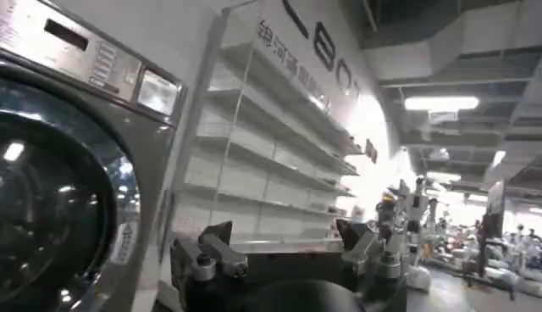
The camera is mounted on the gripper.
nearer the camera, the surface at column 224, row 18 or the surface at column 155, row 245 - The surface at column 155, row 245
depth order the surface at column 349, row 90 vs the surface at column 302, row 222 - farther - The surface at column 349, row 90
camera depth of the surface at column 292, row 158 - 3.2 m
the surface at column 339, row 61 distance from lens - 4.3 m
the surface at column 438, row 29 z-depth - 4.5 m
